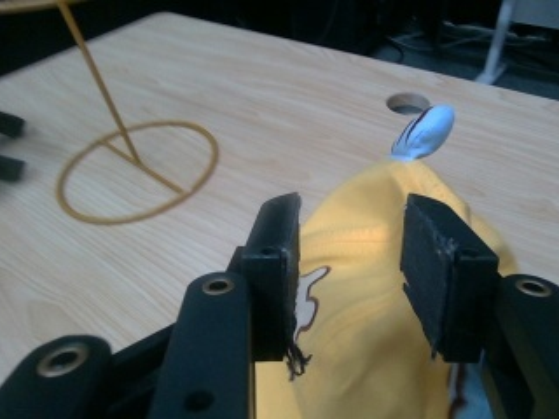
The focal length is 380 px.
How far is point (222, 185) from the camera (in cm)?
36.6
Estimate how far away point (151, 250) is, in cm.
31.4
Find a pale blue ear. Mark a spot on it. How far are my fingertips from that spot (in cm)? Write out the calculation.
Where the fingertips would meet: pixel (343, 231), depth ~ 11.2 cm
Pale blue ear: pixel (423, 137), depth ~ 17.6 cm
Forward = object depth - fingertip depth = 17.6 - 11.2 = 6.4 cm
Right of the fingertips ~ 4.2 cm
Down from the fingertips ~ -4.0 cm
Total distance = sqrt(forward**2 + right**2 + down**2) = sqrt(6.4**2 + 4.2**2 + (-4.0)**2) = 8.6 cm
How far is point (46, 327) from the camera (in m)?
0.271
